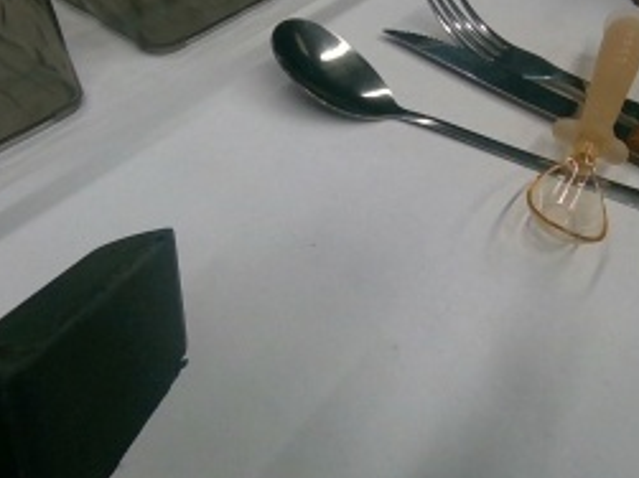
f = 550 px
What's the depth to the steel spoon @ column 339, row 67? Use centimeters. 19.7 centimeters
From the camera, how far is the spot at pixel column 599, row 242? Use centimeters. 17.0 centimeters
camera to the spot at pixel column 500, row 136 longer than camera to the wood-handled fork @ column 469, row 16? no
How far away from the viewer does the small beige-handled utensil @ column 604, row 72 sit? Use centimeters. 19.5 centimeters
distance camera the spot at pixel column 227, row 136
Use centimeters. 19.5 centimeters
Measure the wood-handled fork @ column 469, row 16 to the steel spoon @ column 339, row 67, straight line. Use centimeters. 8.3 centimeters
